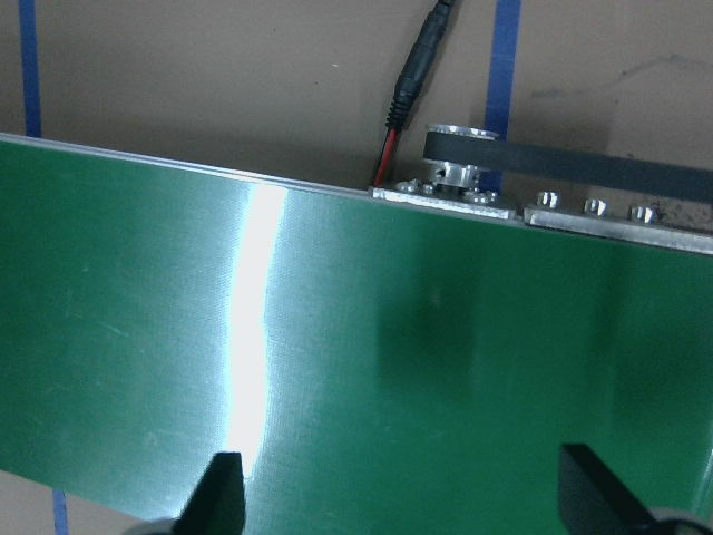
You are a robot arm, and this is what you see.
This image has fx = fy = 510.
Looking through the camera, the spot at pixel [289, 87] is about 9 inches away.
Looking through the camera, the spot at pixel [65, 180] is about 8 inches away.
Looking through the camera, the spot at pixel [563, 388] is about 7 inches away.
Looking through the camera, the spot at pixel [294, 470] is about 8 inches away.
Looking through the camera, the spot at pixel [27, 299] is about 8 inches away.
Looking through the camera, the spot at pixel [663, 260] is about 6 inches away.
